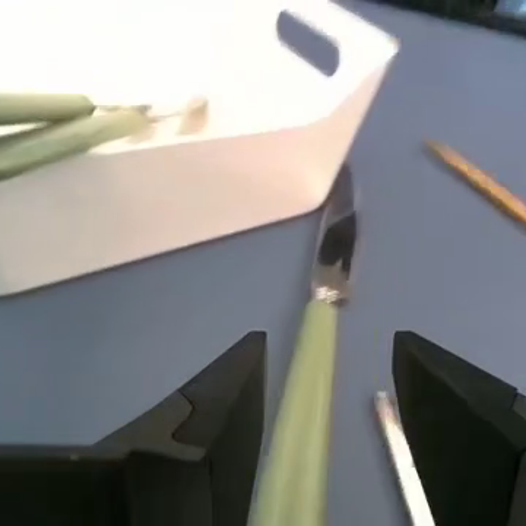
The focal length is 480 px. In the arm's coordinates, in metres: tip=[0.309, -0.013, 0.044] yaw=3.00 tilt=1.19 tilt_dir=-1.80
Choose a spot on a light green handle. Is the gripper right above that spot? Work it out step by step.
Light green handle: at (291, 487)
Going straight down, the gripper lands at: (284, 448)
Error right in the picture ≈ 0.002 m
Error up in the picture ≈ -0.011 m
Picture right, in the arm's axes = (cos(yaw), sin(yaw)) = (cos(3.00), sin(3.00)) = (-0.990, 0.141)
Picture up, in the arm's axes = (-sin(yaw), cos(yaw)) = (-0.141, -0.990)
Move = error right × picture right + error up × picture up = 0.002 × (-0.990, 0.141) + (-0.011) × (-0.141, -0.990) = (0.000, 0.011) m
Target = tip + move = (0.309, -0.013) + (0.000, 0.011) = (0.309, -0.002) m
Distance to move = √(0.000² + 0.011²) = 0.011 m
Lined up (within 0.02 m)? 0.011 < 0.02, so yes
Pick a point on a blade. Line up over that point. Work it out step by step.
Blade: at (341, 216)
Going straight down, the gripper lands at: (284, 448)
Error right in the picture ≈ 0.028 m
Error up in the picture ≈ 0.123 m
Picture right, in the arm's axes = (cos(yaw), sin(yaw)) = (cos(3.00), sin(3.00)) = (-0.990, 0.141)
Picture up, in the arm's axes = (-sin(yaw), cos(yaw)) = (-0.141, -0.990)
Move = error right × picture right + error up × picture up = 0.028 × (-0.990, 0.141) + 0.123 × (-0.141, -0.990) = (-0.045, -0.118) m
Target = tip + move = (0.309, -0.013) + (-0.045, -0.118) = (0.264, -0.131) m
Distance to move = √((-0.045)² + (-0.118)²) = 0.126 m
Lined up already (within 0.02 m)? 0.126 ≥ 0.02, so no
